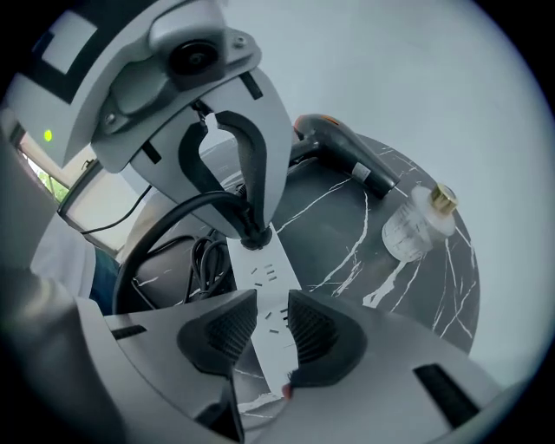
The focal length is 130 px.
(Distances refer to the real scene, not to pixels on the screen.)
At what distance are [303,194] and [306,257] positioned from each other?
110 millimetres

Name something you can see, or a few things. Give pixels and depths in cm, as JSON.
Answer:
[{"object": "black plug", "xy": [252, 231], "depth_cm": 11.6}, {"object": "white power strip", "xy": [264, 278], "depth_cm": 12.2}]

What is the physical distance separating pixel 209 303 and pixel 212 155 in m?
0.42

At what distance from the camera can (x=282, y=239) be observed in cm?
17.4

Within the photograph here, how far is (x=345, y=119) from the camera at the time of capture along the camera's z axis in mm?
390

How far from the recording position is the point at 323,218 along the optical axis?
0.18 meters

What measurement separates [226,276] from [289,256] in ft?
0.26

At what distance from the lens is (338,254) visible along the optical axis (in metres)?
0.15

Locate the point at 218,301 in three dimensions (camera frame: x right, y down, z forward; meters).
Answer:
(-0.037, 0.048, 0.072)

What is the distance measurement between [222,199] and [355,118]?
0.58 metres

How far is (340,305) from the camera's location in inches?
2.58

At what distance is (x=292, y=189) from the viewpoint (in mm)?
224

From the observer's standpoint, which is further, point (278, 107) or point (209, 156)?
point (209, 156)

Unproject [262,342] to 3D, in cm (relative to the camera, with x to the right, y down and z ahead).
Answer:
(-1.4, 11.2, 9.9)

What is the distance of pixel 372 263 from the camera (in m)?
0.14

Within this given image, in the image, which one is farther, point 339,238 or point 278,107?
point 339,238

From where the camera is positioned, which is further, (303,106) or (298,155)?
(303,106)

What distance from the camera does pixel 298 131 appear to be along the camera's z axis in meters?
0.24
